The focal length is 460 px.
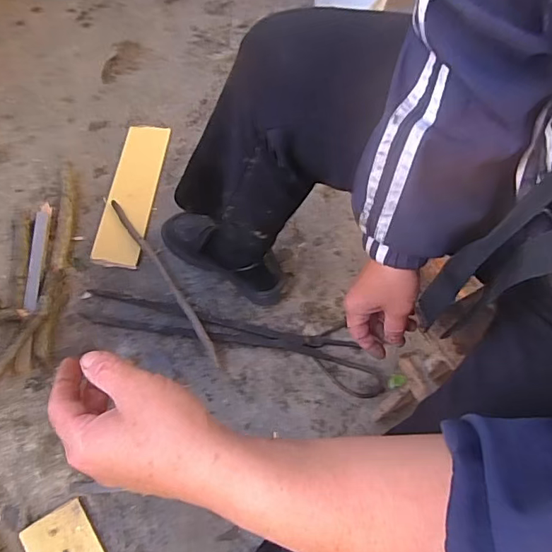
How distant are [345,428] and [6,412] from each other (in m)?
0.507

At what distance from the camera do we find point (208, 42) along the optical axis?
3.654 feet

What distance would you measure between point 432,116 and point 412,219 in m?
0.075

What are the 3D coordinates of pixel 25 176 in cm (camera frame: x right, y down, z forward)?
(-49.3, -19.1, 91.0)

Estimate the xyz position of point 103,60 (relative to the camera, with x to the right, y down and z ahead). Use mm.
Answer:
(-390, -476, 1077)

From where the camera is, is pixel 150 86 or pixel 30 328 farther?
pixel 150 86

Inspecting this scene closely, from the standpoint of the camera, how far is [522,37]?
300 millimetres

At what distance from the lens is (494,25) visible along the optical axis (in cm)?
30.4

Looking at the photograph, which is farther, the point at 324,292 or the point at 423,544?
the point at 324,292

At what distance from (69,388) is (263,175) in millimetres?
327

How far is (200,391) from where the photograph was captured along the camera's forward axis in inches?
27.27

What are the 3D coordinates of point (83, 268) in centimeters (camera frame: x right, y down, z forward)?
(-34.1, -0.9, 80.7)

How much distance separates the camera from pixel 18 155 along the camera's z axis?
93.5 cm

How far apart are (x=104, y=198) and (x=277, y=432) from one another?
1.812 ft

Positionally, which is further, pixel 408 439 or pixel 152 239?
pixel 152 239

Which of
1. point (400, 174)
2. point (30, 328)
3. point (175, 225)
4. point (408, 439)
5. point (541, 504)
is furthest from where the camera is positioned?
point (175, 225)

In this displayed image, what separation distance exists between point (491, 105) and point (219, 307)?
0.519m

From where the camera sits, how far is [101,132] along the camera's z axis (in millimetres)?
975

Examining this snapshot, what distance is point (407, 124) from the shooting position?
36.2 cm

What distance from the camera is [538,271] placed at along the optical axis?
11.77 inches

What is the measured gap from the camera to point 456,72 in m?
0.333

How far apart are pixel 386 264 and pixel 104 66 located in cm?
91.7

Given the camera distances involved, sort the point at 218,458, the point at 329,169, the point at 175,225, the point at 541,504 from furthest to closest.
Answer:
1. the point at 175,225
2. the point at 329,169
3. the point at 218,458
4. the point at 541,504
